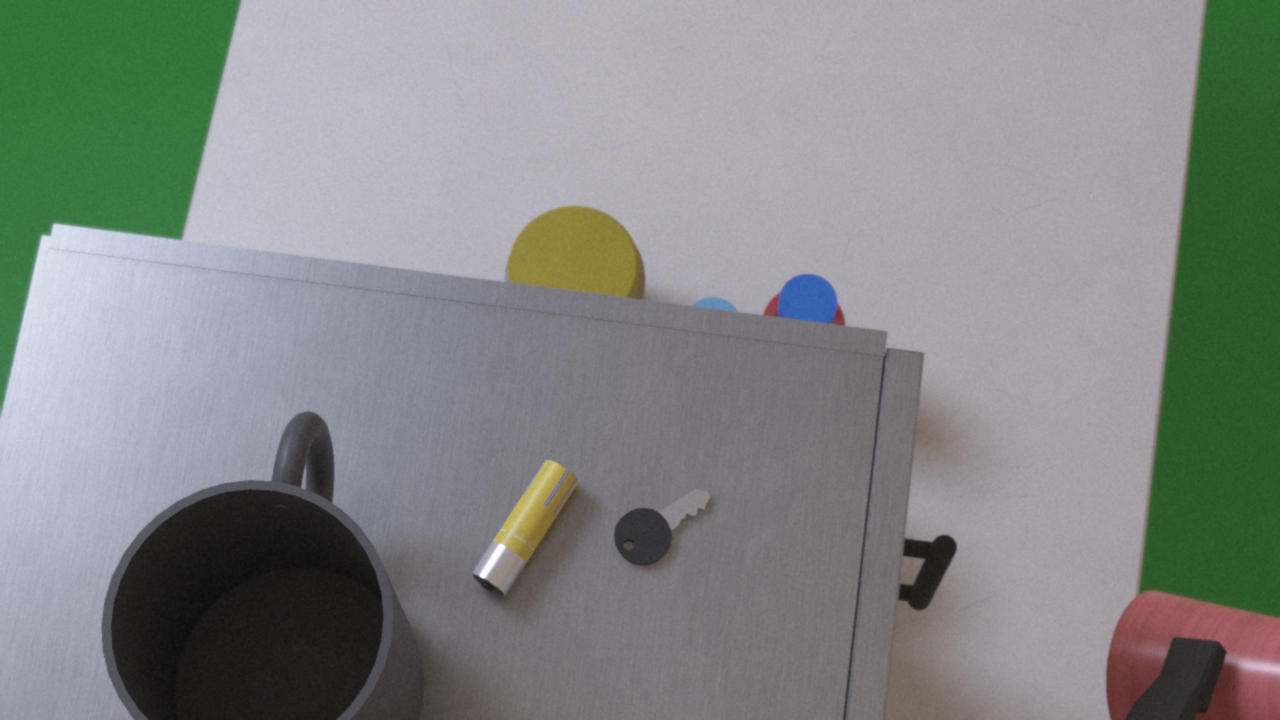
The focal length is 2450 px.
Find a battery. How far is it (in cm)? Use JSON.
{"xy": [525, 527], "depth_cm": 87.6}
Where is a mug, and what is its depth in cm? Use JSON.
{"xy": [261, 605], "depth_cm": 87.8}
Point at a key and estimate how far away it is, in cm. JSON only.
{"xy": [655, 528], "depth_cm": 88.7}
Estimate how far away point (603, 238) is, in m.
1.29
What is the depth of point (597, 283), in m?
1.28
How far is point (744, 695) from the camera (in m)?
0.87
